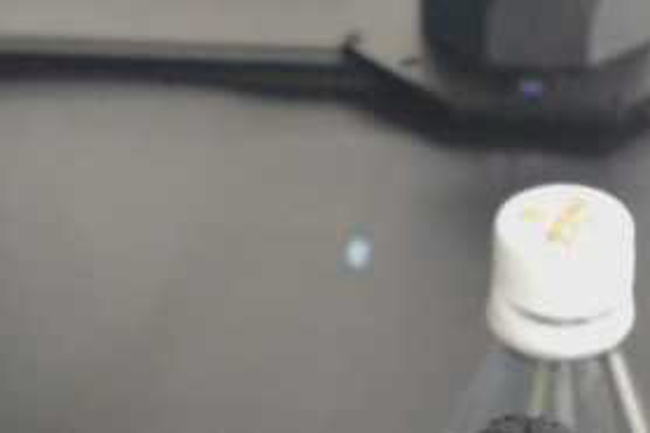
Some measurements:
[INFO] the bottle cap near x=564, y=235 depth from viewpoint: 30.2 centimeters
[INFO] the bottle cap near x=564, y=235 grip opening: 3.0 centimeters
